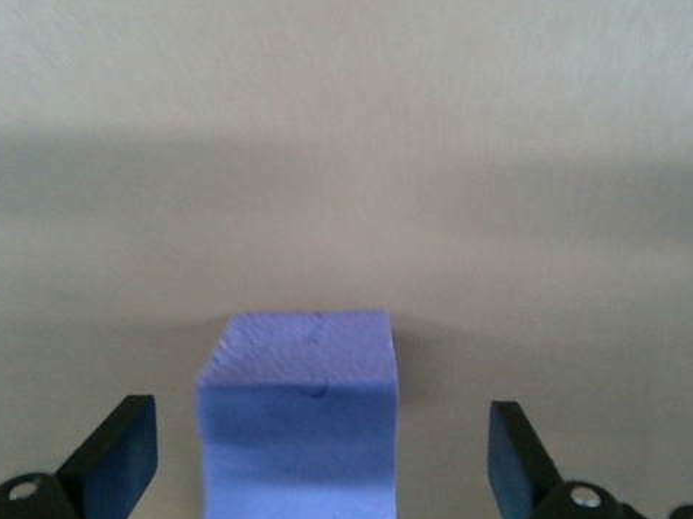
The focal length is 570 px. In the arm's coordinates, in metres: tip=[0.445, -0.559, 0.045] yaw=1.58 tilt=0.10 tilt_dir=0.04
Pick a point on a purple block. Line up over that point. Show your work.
Purple block: at (298, 387)
Where the gripper would land: (323, 428)
Offset right in the image ≈ -0.006 m
Offset up in the image ≈ 0.017 m
Image right, in the arm's axes = (cos(yaw), sin(yaw)) = (cos(1.58), sin(1.58)) = (-0.009, 1.000)
Image up, in the arm's axes = (-sin(yaw), cos(yaw)) = (-1.000, -0.009)
Move = offset right · image right + offset up · image up = -0.006 · (-0.009, 1.000) + 0.017 · (-1.000, -0.009) = (-0.017, -0.006) m
Goal = tip + move = (0.445, -0.559) + (-0.017, -0.006) = (0.428, -0.565) m
Length of the move = √((-0.017)² + (-0.006)²) = 0.018 m
Lined up before moving (within 0.02 m)? 0.018 < 0.02, so yes
